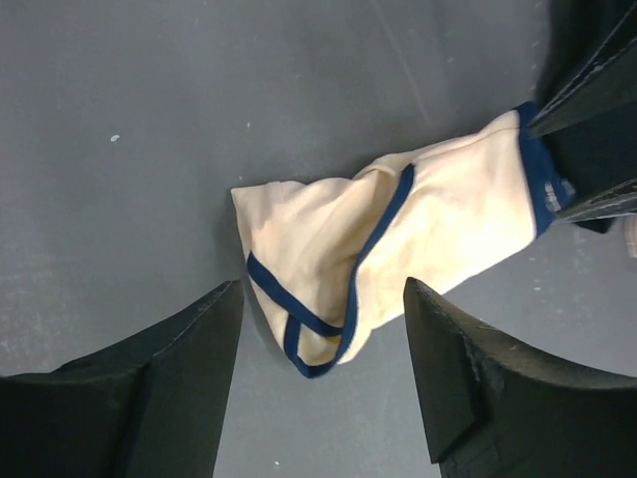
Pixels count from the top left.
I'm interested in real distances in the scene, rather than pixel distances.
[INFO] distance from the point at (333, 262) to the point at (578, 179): 18.8 centimetres
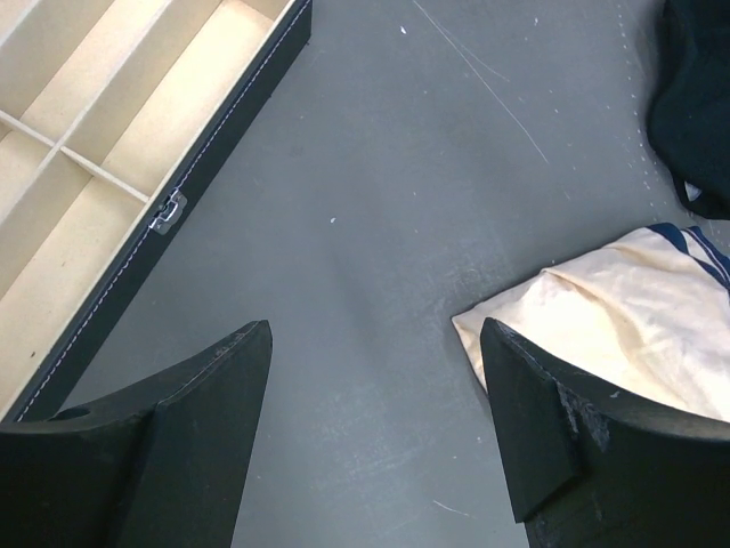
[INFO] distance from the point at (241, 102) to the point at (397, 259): 14.5 centimetres
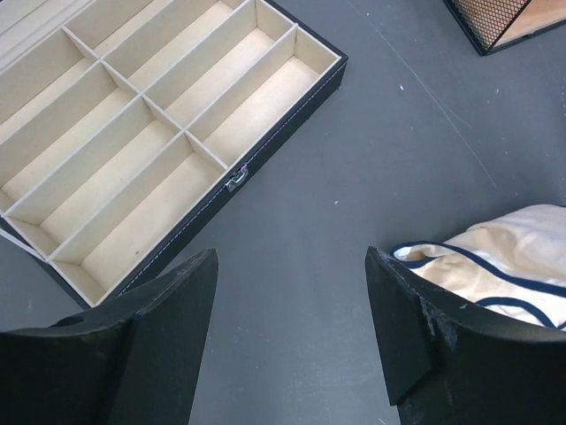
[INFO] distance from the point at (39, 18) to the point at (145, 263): 27.1 centimetres
